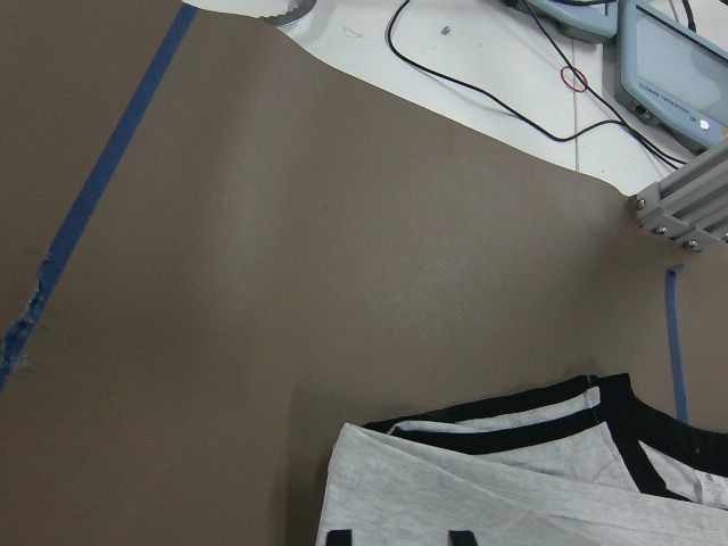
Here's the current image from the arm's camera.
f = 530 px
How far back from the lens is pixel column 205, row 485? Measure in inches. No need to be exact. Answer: Roughly 9 inches.
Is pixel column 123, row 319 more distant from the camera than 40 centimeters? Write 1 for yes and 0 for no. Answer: 0
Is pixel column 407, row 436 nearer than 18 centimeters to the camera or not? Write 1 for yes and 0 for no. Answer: 0
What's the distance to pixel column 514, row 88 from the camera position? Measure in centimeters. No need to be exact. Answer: Roughly 62 centimeters.
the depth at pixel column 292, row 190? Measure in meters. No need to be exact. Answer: Roughly 0.32 meters.
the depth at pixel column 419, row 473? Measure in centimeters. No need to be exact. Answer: Roughly 26 centimeters.
